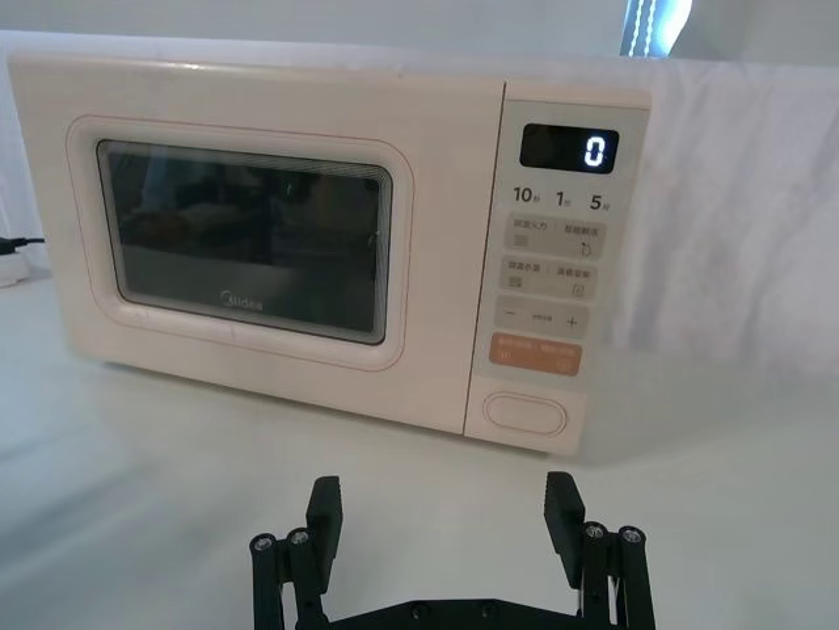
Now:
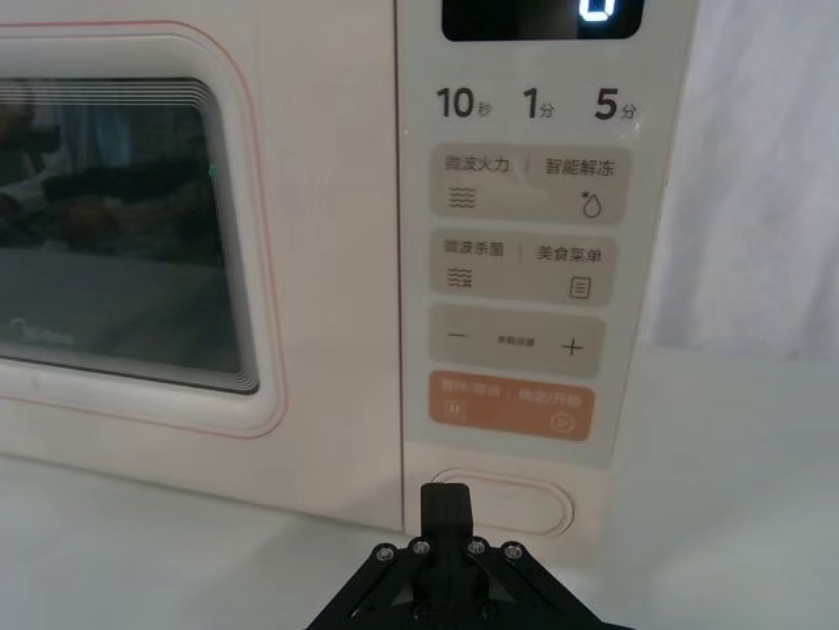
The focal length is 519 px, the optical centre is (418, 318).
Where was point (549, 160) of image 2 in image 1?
[567, 226]
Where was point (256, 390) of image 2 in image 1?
[381, 342]
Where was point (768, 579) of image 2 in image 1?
[678, 475]
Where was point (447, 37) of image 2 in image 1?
[521, 164]
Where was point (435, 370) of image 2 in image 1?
[496, 332]
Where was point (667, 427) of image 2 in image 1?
[629, 397]
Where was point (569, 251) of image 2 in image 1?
[573, 271]
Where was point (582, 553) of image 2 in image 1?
[570, 448]
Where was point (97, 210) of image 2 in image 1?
[303, 230]
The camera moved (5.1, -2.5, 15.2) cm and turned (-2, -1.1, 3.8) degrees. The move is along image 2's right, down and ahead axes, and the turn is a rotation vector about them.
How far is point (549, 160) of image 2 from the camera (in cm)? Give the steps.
Match in image 1: (567, 226)
Lens distortion: small
Corrected for the turn = (567, 226) rotated by (2, 1.1, -3.8) degrees = (572, 196)
Disparity in y = 196 - 160 = 36 px
Pixels from centre = 196 - 318 = -122 px
Depth = (focal length · move down - pixels from centre · move ahead) / disparity = (519 · (-2.5) - (-122) · 15.2) / 36 = (-1297.5 - (-1854.4)) / 36 = 556.9 / 36 = 15.5 cm
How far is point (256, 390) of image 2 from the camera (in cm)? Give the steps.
Match in image 1: (381, 342)
Lens distortion: small
Corrected for the turn = (381, 342) rotated by (2, 1.1, -3.8) degrees = (392, 326)
Disparity in x = 392 - 256 = 136 px
Pixels from centre = 392 - 418 = -26 px
Depth = (focal length · move right - pixels from centre · move ahead) / disparity = (519 · 5.1 - (-26) · 15.2) / 136 = (2646.9 - (-395.2)) / 136 = 3042.1 / 136 = 22.4 cm
